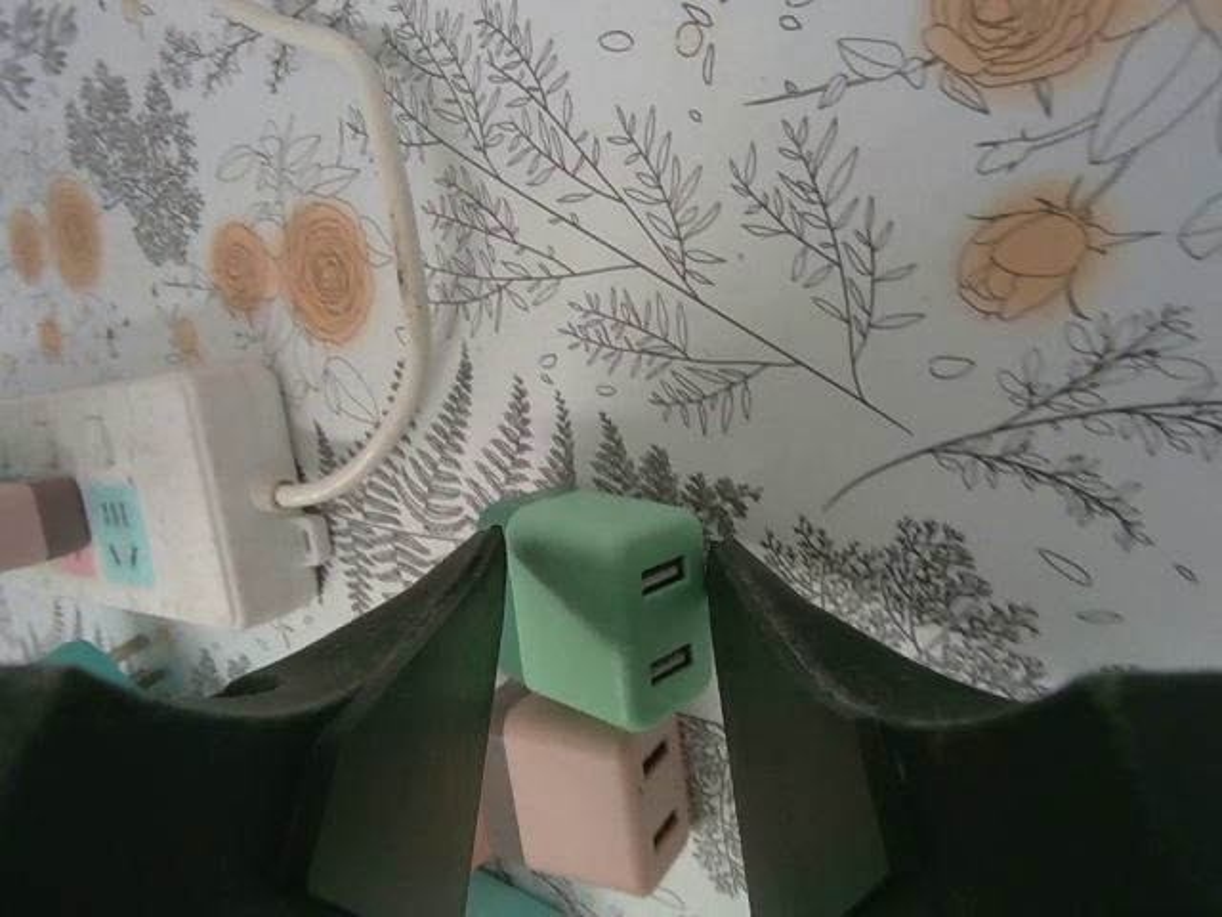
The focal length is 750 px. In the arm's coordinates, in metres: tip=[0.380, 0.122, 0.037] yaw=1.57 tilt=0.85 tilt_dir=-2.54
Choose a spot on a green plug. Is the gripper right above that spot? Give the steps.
Green plug: pixel (610, 631)
Where the gripper would land: (606, 551)
Error right in the image ≈ 0.010 m
Error up in the image ≈ -0.010 m
Image right, in the arm's axes = (cos(yaw), sin(yaw)) = (cos(1.57), sin(1.57)) = (0.001, 1.000)
Image up, in the arm's axes = (-sin(yaw), cos(yaw)) = (-1.000, 0.001)
Move = error right × image right + error up × image up = 0.010 × (0.001, 1.000) + (-0.010) × (-1.000, 0.001) = (0.010, 0.010) m
Goal = tip + move = (0.380, 0.122) + (0.010, 0.010) = (0.390, 0.132) m
Length of the move = √(0.010² + 0.010²) = 0.014 m
Lined up (within 0.02 m)? 0.014 < 0.02, so yes
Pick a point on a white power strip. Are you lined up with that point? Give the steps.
White power strip: pixel (153, 476)
Where the gripper would land: (606, 551)
Error right in the image ≈ -0.157 m
Error up in the image ≈ -0.004 m
Image right, in the arm's axes = (cos(yaw), sin(yaw)) = (cos(1.57), sin(1.57)) = (0.001, 1.000)
Image up, in the arm's axes = (-sin(yaw), cos(yaw)) = (-1.000, 0.001)
Move = error right × image right + error up × image up = -0.157 × (0.001, 1.000) + (-0.004) × (-1.000, 0.001) = (0.004, -0.157) m
Goal = tip + move = (0.380, 0.122) + (0.004, -0.157) = (0.384, -0.035) m
Length of the move = √(0.004² + (-0.157)²) = 0.157 m
Lined up (within 0.02 m)? 0.157 ≥ 0.02, so no
